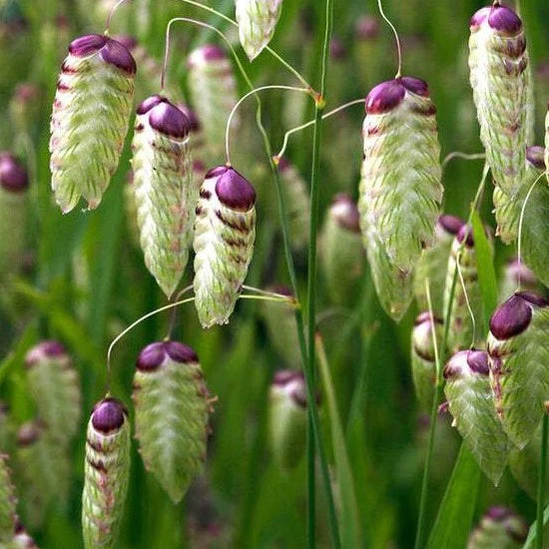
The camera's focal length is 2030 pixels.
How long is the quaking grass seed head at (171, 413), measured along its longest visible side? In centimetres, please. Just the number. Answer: 1.6
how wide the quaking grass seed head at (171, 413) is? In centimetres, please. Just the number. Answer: 0.8
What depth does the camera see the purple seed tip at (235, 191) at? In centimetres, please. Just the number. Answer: 18.9
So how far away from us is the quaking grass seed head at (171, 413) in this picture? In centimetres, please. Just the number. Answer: 20.8
